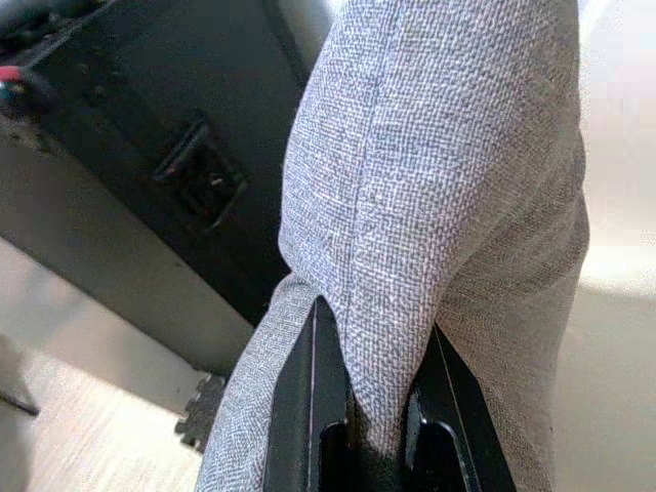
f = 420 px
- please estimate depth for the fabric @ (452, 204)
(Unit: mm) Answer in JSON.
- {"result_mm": 70}
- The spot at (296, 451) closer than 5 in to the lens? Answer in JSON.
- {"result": true}
